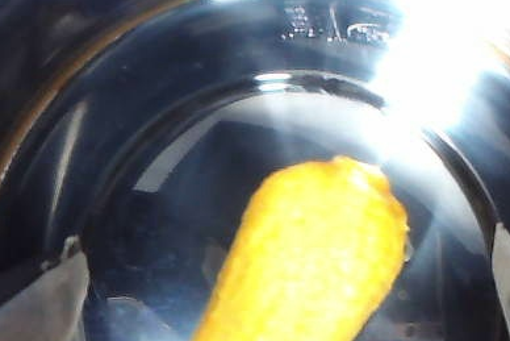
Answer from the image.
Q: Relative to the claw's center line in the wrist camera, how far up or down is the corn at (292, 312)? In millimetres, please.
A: Down: 6 millimeters.
